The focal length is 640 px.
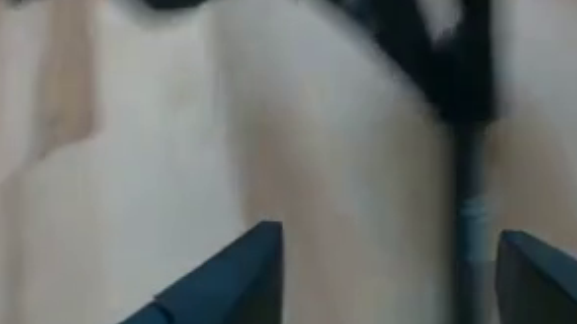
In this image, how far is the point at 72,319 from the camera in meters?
0.197

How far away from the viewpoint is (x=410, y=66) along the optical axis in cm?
15.6

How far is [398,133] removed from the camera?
18.7 cm

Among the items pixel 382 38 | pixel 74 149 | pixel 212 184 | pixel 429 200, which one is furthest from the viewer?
pixel 74 149

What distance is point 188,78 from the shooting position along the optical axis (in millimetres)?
231

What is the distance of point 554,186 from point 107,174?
14.3 cm

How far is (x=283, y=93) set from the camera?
211 millimetres

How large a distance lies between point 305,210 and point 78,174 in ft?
0.289

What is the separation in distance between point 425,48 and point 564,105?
0.150 feet

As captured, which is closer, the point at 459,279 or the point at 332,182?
the point at 459,279

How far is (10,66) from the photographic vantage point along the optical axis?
0.899ft

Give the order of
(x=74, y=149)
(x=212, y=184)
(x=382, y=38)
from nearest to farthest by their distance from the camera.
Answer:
1. (x=382, y=38)
2. (x=212, y=184)
3. (x=74, y=149)

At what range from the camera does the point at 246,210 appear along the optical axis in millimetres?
194

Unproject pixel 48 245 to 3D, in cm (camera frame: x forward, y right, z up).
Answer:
(21.5, -7.8, -2.7)

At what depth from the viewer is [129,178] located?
21.7 centimetres

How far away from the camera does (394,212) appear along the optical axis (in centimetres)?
17.5

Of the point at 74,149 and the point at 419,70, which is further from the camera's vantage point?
the point at 74,149

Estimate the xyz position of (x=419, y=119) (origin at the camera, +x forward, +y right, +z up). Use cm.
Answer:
(18.6, 3.9, 1.3)

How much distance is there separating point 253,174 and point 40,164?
0.285ft

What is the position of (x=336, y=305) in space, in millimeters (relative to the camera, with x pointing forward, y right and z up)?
(168, 13, -37)

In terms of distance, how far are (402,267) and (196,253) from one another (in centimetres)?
6.2

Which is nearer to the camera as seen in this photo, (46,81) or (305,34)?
(305,34)

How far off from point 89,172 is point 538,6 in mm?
157
